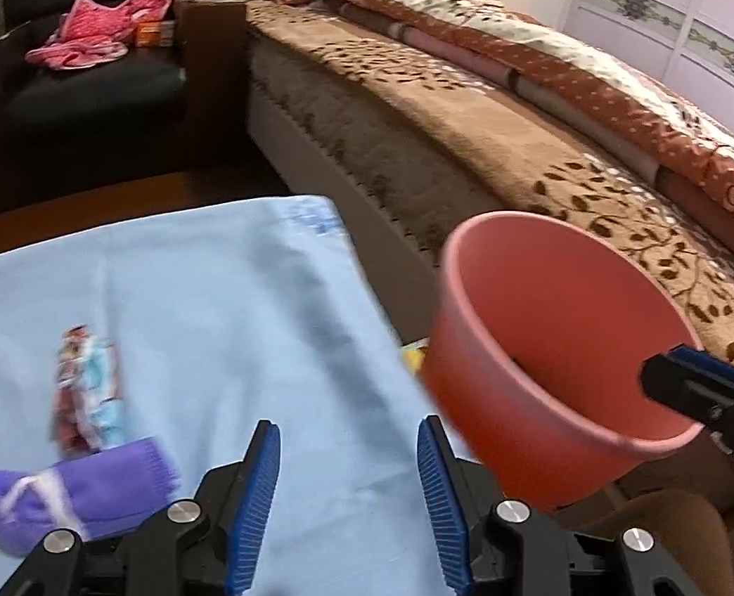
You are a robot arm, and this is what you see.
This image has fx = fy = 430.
[request] how far away is point (685, 223) from the camera in this shot
[reply] About 0.459m.
[request] Estimate how far from the lens point (221, 81) is.
[reply] About 1.094m from the camera.
[request] I'd like to know which is nearer the camera: point (322, 393) or point (563, 538).
[reply] I'd say point (563, 538).
[request] ok so point (349, 341) and point (304, 69), which one is further away from the camera in this shot
[reply] Point (304, 69) is more distant.
